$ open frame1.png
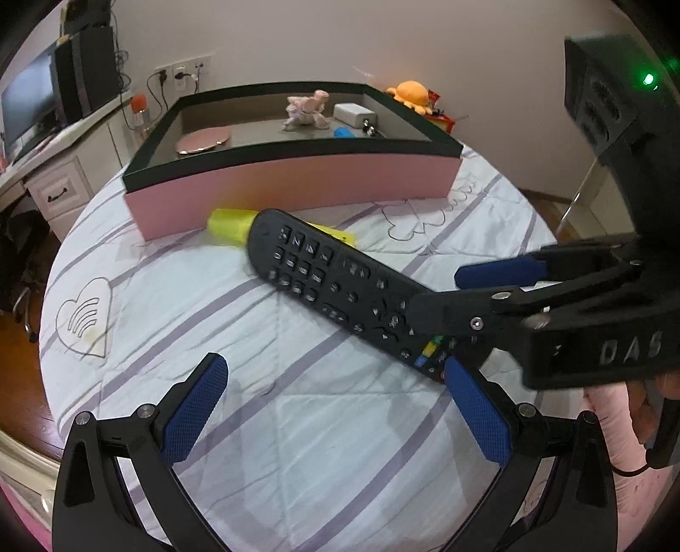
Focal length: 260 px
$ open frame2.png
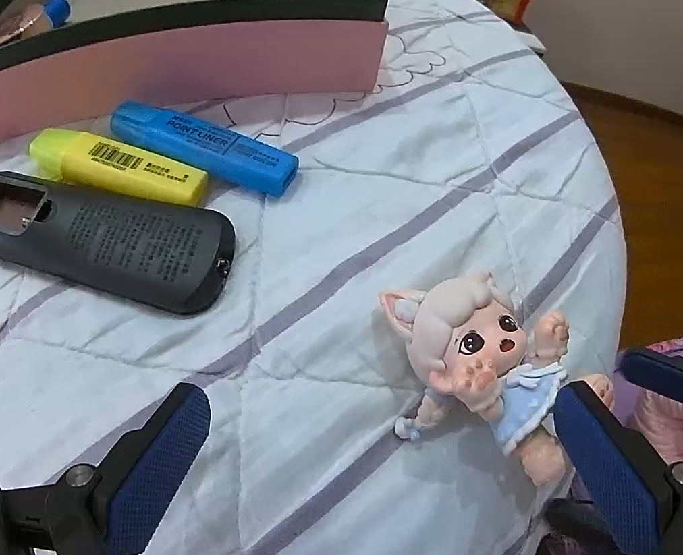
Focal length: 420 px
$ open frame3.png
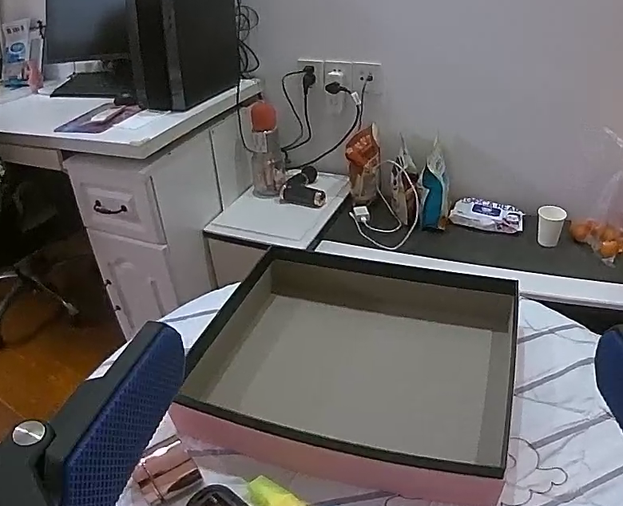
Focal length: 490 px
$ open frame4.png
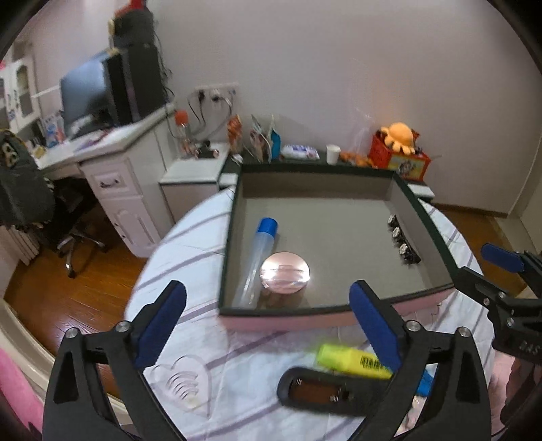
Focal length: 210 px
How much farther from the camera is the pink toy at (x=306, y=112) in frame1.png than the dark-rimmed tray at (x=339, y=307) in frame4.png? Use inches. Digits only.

3.6

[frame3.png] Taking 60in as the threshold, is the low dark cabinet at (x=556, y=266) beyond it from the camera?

nope

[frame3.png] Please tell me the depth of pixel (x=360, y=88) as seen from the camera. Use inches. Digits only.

50.9

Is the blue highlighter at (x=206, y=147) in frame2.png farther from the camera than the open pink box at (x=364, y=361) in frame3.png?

nope

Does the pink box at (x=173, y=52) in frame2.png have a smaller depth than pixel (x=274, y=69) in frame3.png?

yep

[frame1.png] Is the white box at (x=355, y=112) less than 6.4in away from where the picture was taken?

nope

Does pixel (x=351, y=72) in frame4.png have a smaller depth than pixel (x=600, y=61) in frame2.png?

yep

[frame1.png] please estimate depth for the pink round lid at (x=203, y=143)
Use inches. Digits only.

6.2

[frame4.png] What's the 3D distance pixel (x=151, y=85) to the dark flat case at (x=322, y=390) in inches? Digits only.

46.0

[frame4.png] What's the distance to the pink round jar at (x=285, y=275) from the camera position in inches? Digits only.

7.2

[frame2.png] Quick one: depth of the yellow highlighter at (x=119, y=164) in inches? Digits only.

6.4

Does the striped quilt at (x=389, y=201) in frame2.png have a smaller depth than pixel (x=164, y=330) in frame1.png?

nope

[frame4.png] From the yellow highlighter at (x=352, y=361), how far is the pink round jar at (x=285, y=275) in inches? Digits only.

4.4

